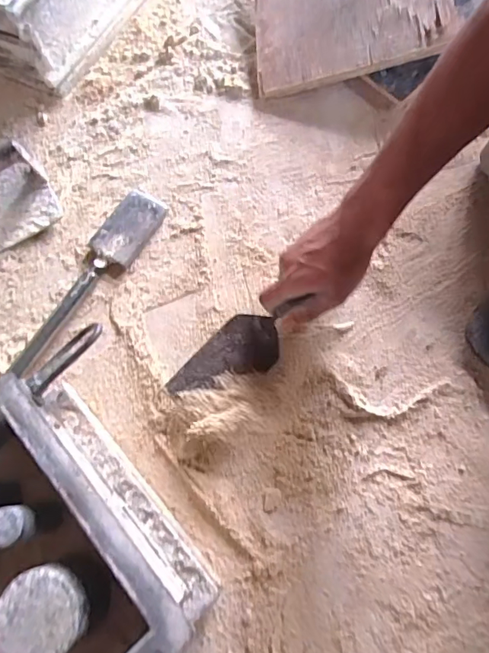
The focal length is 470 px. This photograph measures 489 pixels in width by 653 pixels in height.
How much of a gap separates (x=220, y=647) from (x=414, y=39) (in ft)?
2.210

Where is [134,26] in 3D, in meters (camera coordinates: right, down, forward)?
(-0.161, -0.439, 0.654)

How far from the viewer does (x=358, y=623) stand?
1.444 ft

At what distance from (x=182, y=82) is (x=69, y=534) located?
55.4 centimetres

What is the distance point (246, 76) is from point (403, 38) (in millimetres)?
206

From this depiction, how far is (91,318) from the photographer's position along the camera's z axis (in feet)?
1.752

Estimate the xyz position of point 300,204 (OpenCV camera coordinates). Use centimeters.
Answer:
(6.8, -15.2, 56.7)

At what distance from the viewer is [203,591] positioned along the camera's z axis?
0.433 metres

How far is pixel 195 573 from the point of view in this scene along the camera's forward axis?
1.440 feet

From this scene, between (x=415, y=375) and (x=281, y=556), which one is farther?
(x=415, y=375)

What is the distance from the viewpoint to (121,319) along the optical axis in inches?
20.87

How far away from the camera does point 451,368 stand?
1.651 ft

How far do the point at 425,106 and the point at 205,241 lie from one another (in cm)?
28.2

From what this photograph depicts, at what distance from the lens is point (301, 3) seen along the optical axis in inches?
23.52

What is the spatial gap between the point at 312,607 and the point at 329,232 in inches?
13.32

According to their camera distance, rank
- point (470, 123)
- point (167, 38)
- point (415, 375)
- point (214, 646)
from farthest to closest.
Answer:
1. point (167, 38)
2. point (415, 375)
3. point (214, 646)
4. point (470, 123)

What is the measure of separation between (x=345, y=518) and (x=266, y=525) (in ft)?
0.248

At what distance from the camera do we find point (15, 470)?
440 millimetres

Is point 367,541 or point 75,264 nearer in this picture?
point 367,541

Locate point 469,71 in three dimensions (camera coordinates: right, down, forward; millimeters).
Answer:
(172, -195, 343)

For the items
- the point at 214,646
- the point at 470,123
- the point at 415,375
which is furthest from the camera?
the point at 415,375

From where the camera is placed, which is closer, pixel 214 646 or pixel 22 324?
pixel 214 646

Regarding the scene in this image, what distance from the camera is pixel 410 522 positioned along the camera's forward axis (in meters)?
0.465
